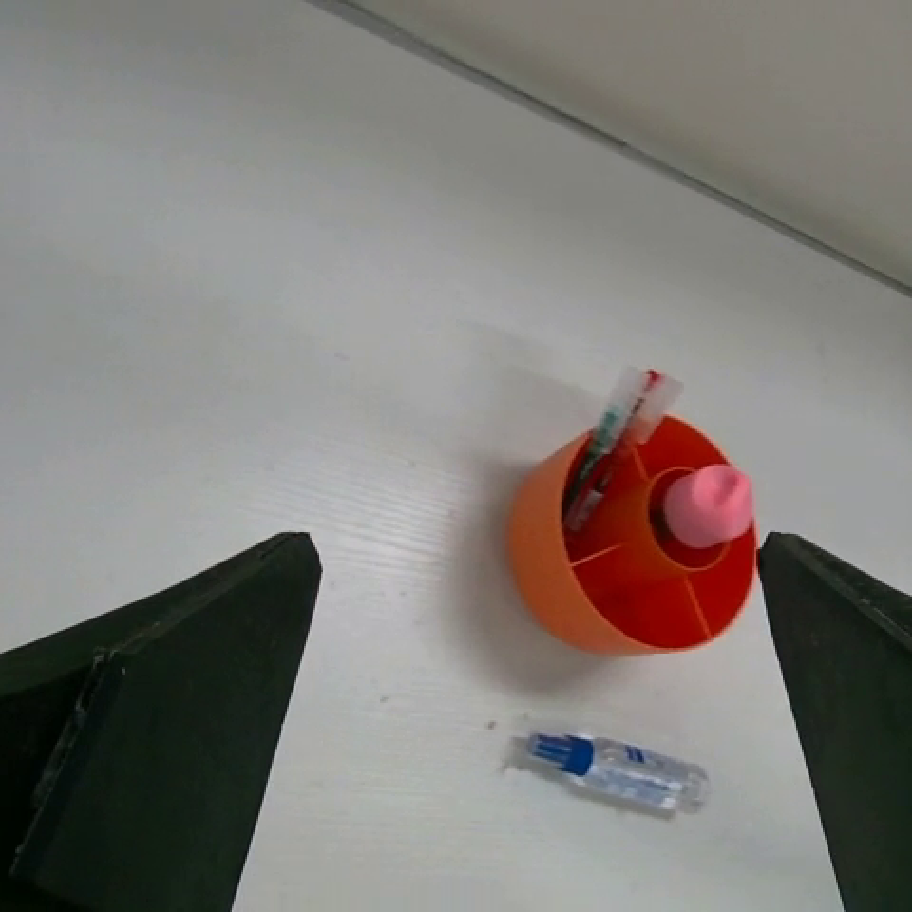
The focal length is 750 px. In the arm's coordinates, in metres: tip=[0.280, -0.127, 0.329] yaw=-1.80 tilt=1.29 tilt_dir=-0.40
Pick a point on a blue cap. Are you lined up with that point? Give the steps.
Blue cap: pixel (569, 751)
Spot straight below the gripper: (281, 673)
Error right in the picture ≈ 0.171 m
Error up in the picture ≈ -0.042 m
Picture right, in the arm's axes = (cos(yaw), sin(yaw)) = (cos(-1.80), sin(-1.80)) = (-0.227, -0.974)
Picture up, in the arm's axes = (-sin(yaw), cos(yaw)) = (0.974, -0.227)
Move = error right × picture right + error up × picture up = 0.171 × (-0.227, -0.974) + (-0.042) × (0.974, -0.227) = (-0.080, -0.157) m
New position = tip + move = (0.280, -0.127) + (-0.080, -0.157) = (0.200, -0.284) m
Length of the move = √((-0.080)² + (-0.157)²) = 0.176 m
Lined up (within 0.02 m)? 0.176 ≥ 0.02, so no
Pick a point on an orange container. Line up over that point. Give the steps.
Orange container: pixel (614, 589)
Spot straight below the gripper: (281, 673)
Error right in the picture ≈ 0.188 m
Error up in the picture ≈ 0.054 m
Picture right, in the arm's axes = (cos(yaw), sin(yaw)) = (cos(-1.80), sin(-1.80)) = (-0.227, -0.974)
Picture up, in the arm's axes = (-sin(yaw), cos(yaw)) = (0.974, -0.227)
Move = error right × picture right + error up × picture up = 0.188 × (-0.227, -0.974) + 0.054 × (0.974, -0.227) = (0.010, -0.195) m
New position = tip + move = (0.280, -0.127) + (0.010, -0.195) = (0.290, -0.322) m
Length of the move = √(0.010² + (-0.195)²) = 0.195 m
Already lined up (within 0.02 m)? 0.195 ≥ 0.02, so no
